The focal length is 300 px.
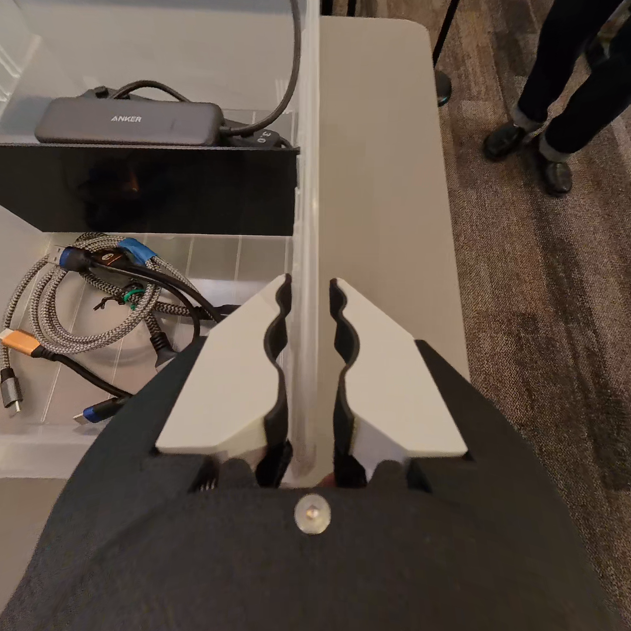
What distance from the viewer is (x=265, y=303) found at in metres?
0.110

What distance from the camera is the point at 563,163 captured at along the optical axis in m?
1.130

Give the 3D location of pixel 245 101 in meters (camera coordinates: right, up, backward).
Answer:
(-0.062, 0.188, -0.256)

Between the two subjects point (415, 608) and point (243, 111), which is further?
point (243, 111)

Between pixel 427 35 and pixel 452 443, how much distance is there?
0.398 m

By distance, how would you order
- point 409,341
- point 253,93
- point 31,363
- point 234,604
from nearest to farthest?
point 234,604, point 409,341, point 31,363, point 253,93

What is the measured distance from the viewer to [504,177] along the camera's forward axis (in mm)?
1172

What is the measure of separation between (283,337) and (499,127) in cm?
151.9

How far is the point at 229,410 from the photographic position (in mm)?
71

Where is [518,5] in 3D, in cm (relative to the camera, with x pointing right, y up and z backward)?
(106.8, 164.1, -155.4)

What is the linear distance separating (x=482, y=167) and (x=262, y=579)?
1.470 m

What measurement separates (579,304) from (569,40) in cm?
80.6

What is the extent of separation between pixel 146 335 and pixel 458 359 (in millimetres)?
202

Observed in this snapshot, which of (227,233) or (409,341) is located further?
(227,233)

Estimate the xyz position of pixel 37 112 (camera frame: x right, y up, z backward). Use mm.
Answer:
(-213, 155, -220)

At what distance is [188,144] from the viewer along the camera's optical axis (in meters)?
0.176

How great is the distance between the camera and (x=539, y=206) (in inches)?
44.48

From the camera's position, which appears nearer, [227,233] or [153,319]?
[153,319]

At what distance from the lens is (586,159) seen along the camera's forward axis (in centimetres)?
121.1

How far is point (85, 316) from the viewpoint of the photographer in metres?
0.194

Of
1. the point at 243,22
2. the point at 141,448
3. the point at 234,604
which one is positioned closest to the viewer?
the point at 234,604

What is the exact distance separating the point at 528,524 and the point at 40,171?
9.56 inches

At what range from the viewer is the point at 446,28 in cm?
110.7
